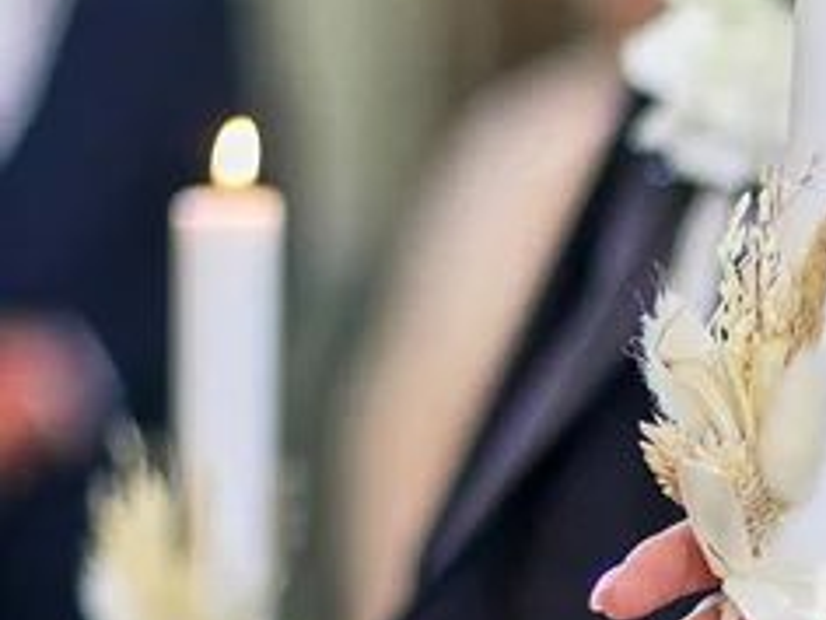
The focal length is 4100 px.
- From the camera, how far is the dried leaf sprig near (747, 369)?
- About 1037 millimetres
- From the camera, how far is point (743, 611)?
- About 1057 millimetres
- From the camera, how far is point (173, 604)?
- About 1480 millimetres
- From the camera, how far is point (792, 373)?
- About 1032 millimetres
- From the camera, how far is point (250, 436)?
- About 1455 millimetres
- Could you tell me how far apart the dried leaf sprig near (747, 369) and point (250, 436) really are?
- About 452 millimetres
